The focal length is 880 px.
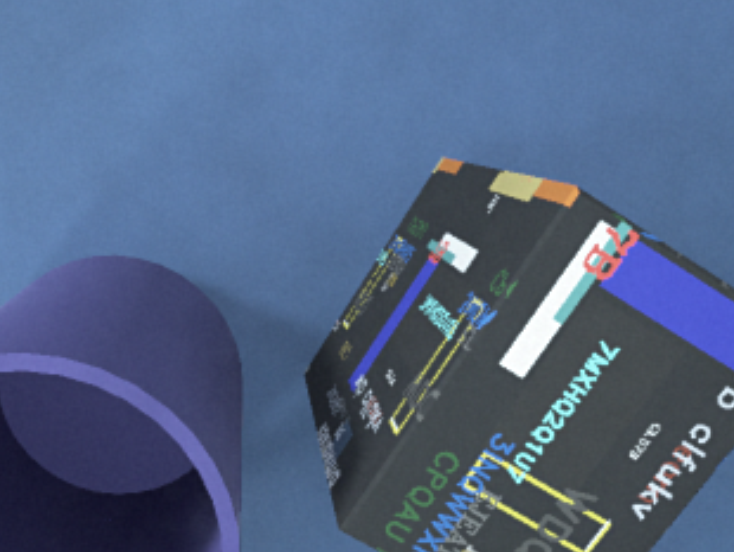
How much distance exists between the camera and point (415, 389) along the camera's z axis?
0.518 feet

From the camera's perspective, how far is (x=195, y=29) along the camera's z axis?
0.229m

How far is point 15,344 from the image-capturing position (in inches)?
5.49

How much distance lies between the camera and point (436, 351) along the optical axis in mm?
159

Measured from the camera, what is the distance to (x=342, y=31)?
9.22 inches

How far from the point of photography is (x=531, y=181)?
6.56 inches

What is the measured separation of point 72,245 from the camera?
0.766 feet

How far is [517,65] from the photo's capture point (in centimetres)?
24.2

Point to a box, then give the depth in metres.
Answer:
[533, 394], 0.151 metres

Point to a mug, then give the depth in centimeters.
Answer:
(53, 505), 22.4 centimeters

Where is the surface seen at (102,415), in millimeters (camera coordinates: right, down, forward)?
(-74, 39, 239)
